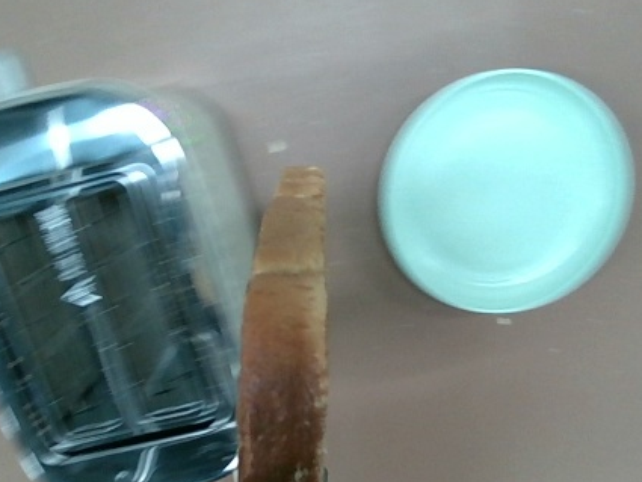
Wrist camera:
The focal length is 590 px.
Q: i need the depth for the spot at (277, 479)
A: roughly 11.2 cm
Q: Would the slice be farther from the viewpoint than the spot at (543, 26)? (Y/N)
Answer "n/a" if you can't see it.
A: N
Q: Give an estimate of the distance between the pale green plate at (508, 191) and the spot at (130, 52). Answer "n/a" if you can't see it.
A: roughly 32.9 cm
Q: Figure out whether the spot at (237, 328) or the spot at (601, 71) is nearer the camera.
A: the spot at (237, 328)
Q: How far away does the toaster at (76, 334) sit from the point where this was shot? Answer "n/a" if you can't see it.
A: roughly 33.7 cm
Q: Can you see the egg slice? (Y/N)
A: N
